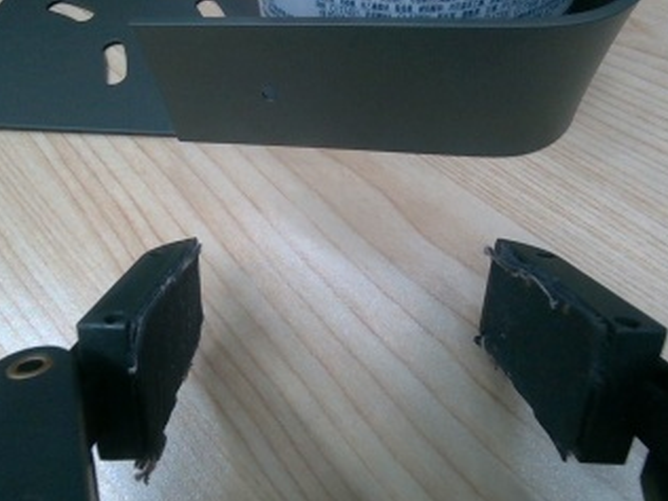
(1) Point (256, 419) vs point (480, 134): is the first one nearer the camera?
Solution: Yes.
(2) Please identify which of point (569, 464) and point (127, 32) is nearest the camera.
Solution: Point (569, 464).
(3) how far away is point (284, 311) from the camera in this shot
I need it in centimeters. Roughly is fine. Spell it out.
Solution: Eleven centimetres.
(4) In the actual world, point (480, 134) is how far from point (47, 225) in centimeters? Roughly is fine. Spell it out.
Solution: Thirteen centimetres.
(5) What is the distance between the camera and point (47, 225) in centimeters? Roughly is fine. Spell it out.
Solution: Thirteen centimetres.
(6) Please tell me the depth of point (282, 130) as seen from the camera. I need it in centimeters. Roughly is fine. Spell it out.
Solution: Thirteen centimetres.
